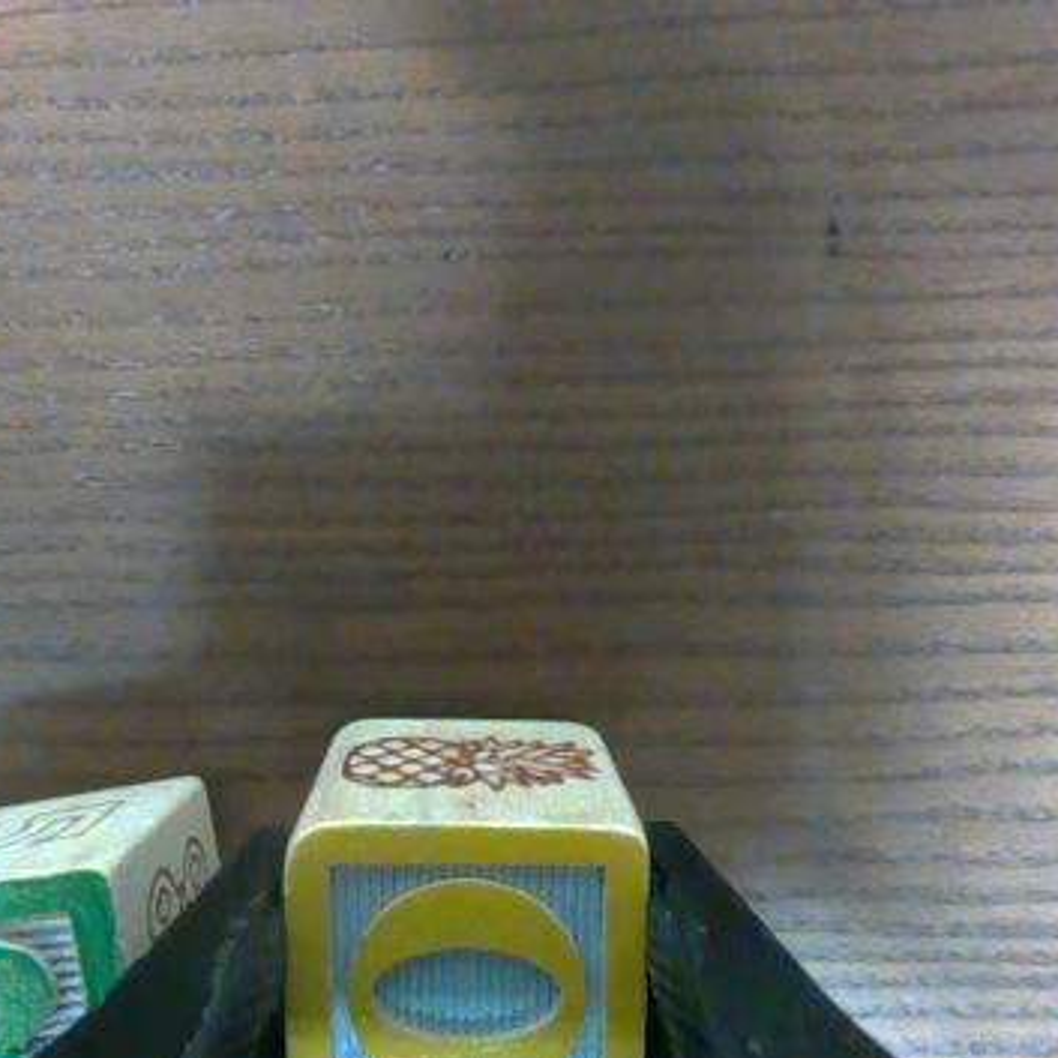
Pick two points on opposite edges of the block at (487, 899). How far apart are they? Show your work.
Physical size ≈ 2.9 cm
Endpoints: (286, 899), (645, 899)
Size in pixels = 645 - 286 = 359 px
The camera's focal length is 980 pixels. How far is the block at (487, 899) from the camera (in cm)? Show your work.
Depth = focal length × physical size / size in pixels = 980 × 2.9 / 359 = 7.9 cm
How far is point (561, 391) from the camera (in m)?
0.11
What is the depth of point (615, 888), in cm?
7.8
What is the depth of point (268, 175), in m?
0.11
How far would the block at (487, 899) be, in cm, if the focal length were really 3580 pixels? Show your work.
Depth = focal length × physical size / size in pixels = 3580 × 2.9 / 359 = 28.9 cm
